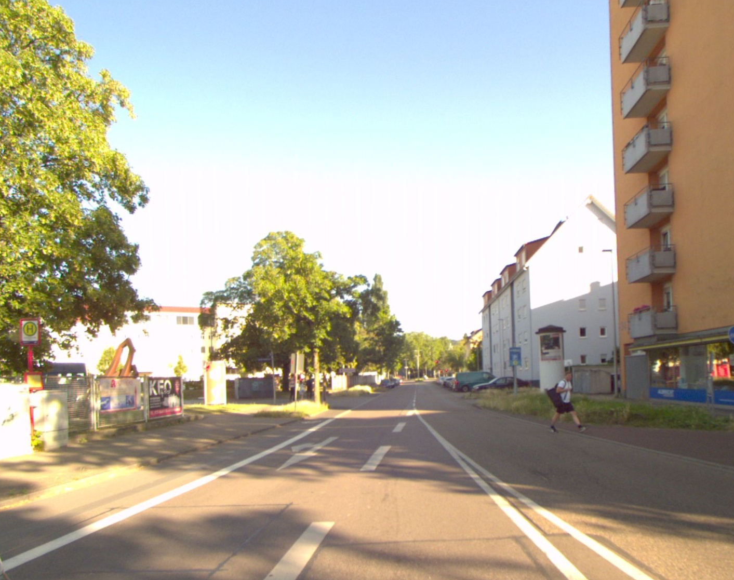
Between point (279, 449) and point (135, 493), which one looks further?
point (279, 449)

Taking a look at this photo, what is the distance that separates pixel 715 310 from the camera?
703 inches

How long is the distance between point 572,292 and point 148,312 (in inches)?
1629

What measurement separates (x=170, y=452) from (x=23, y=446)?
117 inches

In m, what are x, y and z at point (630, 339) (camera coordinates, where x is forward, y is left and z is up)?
(25.24, -14.55, -2.73)

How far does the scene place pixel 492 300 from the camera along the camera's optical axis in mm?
69206

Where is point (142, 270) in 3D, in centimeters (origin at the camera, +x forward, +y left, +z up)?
(1465, 656, 45)

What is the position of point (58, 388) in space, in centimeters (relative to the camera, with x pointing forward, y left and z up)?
(1247, 795, -262)

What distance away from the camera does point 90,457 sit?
1085 cm

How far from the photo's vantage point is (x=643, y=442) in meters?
10.6

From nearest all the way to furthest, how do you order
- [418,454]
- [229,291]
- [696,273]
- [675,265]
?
[418,454], [696,273], [675,265], [229,291]

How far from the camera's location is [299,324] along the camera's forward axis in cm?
2882

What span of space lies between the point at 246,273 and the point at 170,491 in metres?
37.1

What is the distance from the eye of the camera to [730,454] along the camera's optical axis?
8.76 meters

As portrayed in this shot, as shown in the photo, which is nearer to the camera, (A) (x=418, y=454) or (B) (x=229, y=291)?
(A) (x=418, y=454)

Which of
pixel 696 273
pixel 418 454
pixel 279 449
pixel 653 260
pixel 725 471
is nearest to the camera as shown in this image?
pixel 725 471

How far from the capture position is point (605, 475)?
24.4 feet

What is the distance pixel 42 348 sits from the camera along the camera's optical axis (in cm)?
1205

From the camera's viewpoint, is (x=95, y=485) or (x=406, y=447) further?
(x=406, y=447)

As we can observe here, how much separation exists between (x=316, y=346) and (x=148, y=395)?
11443 millimetres

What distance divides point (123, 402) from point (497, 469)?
39.9 feet

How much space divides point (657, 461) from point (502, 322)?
5620 centimetres

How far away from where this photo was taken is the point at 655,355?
22519 millimetres
